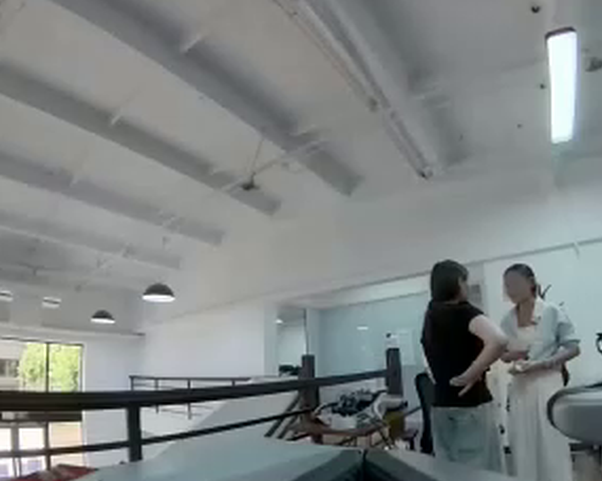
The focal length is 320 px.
Operator: What's the camera depth reading for the spot at pixel (210, 41)? Reply in plain English.
Robot: It's about 2.68 metres away.
Operator: how far away is the spot at pixel (379, 129) from the camera in this shot
Reply in plain English.
Robot: The depth is 3.64 metres.
Operator: How much distance separates the camera from the spot at pixel (237, 237)? Reply in plain English.
Robot: It's 6.15 metres away.
Operator: please estimate depth for the spot at pixel (372, 410)
Reply in plain English.
Robot: It's roughly 1.81 metres from the lens.
Operator: What's the range from the camera to the spot at pixel (537, 218)? Reply in plain English.
Robot: It's about 3.04 metres away.
Operator: the spot at pixel (495, 207) further than 1.5 metres from cam
(Y/N)
Robot: Y
Operator: Could you estimate how far the spot at pixel (239, 203) is from the camera? Reply in plain English.
Robot: Close to 5.35 metres.
Operator: Let me check the distance from the spot at pixel (537, 218) to the spot at pixel (210, 41). Reply in plain English.
Robot: It comes to 3.77 metres.
